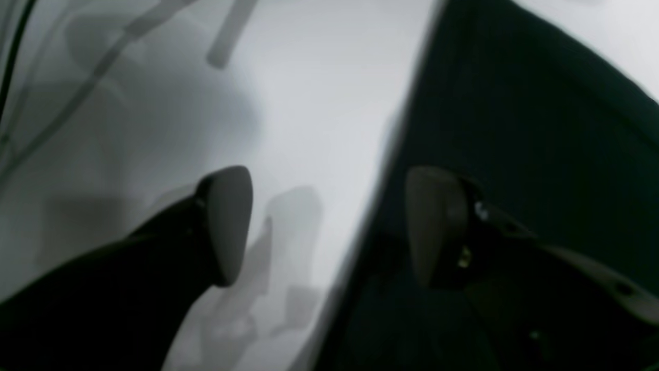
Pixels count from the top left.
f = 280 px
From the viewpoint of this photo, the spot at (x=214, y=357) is 19 cm away.
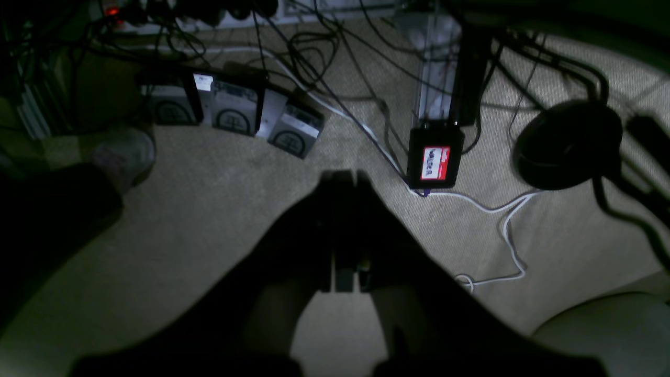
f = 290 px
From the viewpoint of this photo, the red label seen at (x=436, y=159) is 53 cm away.
